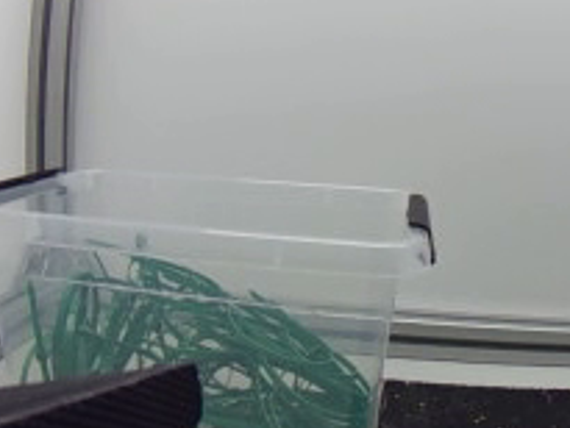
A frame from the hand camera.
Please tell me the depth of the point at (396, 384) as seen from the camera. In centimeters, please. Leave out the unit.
50.2
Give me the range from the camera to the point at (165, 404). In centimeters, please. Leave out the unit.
9.5
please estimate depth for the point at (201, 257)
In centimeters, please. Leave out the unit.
31.4
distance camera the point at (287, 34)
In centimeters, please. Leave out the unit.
61.0
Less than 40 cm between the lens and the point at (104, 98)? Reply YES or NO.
NO
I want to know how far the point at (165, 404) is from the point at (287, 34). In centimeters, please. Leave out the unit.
55.5
